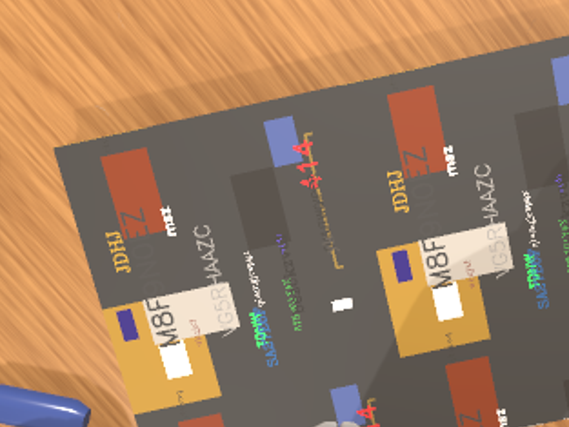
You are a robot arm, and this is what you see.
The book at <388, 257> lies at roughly 23.1 centimeters from the camera.
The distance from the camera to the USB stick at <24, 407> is 26.8 centimeters.
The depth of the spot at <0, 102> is 25.3 centimeters.
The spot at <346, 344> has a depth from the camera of 24.1 centimeters.
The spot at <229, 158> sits 23.3 centimeters from the camera.
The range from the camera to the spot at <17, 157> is 25.7 centimeters.
